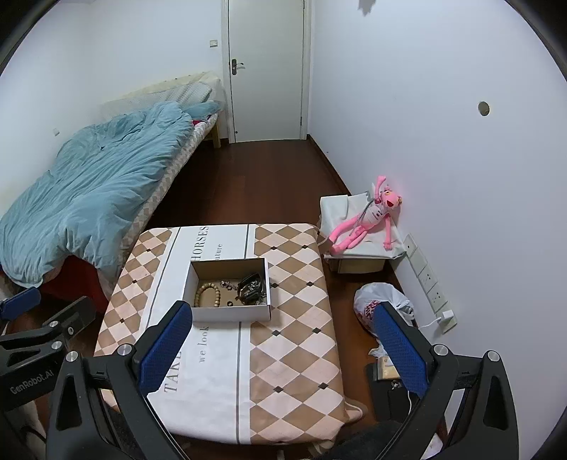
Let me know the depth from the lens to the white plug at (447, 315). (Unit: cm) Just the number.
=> 54.7
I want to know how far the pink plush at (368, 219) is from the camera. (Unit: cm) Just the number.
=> 96.6
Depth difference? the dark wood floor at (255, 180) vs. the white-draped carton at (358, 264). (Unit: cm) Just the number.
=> 78.8
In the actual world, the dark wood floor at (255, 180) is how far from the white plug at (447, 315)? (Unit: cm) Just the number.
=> 160.4
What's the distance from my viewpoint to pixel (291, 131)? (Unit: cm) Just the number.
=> 239.9
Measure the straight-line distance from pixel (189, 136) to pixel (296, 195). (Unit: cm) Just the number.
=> 89.2
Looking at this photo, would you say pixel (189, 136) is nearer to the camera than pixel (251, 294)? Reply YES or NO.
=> NO
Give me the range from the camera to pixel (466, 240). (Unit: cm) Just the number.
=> 50.6
